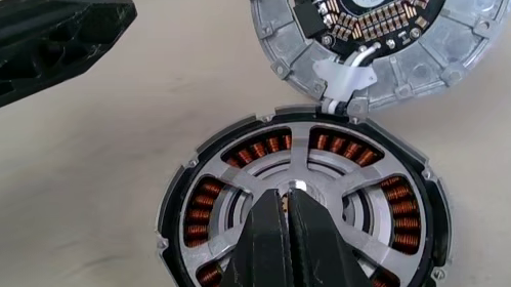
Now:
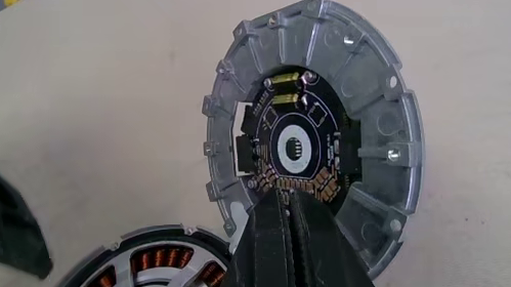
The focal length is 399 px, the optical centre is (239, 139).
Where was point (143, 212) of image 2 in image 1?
hidden
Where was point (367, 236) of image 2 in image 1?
on the gripper
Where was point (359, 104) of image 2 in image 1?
moved
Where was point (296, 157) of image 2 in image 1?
moved
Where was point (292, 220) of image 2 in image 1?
on the gripper
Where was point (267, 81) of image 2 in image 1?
moved
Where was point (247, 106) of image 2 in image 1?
moved
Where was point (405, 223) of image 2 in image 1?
moved
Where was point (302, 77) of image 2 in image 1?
moved
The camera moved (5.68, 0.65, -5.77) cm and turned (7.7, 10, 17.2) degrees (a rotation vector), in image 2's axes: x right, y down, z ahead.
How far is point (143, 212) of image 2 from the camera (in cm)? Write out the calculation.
Same point in image 1: hidden, so can't triangulate
Estimated depth ≈ 20.2 cm
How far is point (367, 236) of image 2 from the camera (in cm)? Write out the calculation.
Same point in image 1: it moves with the camera, so can't triangulate
Estimated depth ≈ 9.5 cm
